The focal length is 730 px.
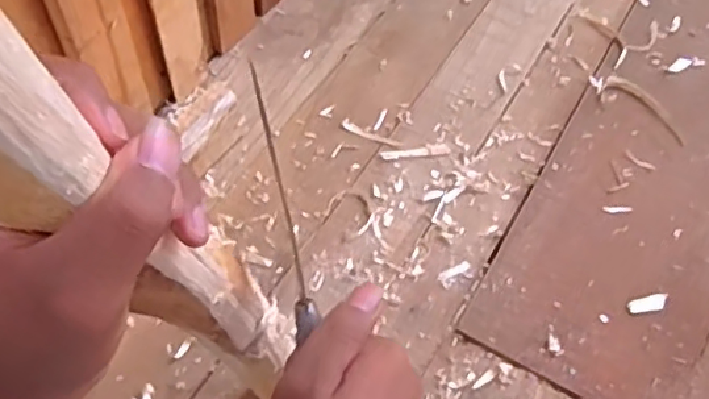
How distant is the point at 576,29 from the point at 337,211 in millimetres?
369

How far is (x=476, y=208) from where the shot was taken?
69.4 centimetres

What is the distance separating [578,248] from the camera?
26.38 inches

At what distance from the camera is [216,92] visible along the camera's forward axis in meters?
0.69

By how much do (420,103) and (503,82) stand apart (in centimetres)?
9.6

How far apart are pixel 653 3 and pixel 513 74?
0.694 ft

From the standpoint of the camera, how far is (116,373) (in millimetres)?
592

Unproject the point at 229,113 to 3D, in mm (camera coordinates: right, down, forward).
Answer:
(-117, -80, 695)

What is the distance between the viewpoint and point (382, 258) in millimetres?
659

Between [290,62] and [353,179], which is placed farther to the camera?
[290,62]

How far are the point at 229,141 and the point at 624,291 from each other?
0.39 m

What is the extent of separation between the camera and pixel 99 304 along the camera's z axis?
217 mm

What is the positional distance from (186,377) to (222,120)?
0.783 ft

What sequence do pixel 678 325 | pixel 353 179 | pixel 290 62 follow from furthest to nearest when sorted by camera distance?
pixel 290 62, pixel 353 179, pixel 678 325

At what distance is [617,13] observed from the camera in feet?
2.79

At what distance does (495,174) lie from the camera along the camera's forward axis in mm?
717

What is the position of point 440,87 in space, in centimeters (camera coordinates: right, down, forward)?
(9.1, -11.8, 77.7)

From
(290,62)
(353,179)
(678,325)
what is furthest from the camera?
(290,62)

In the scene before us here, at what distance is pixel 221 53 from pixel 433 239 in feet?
1.01

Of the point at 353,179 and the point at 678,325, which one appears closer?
the point at 678,325

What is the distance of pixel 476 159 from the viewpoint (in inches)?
28.52

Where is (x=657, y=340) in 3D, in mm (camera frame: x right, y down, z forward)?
(260, 121, 627)

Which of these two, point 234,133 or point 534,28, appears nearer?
point 234,133
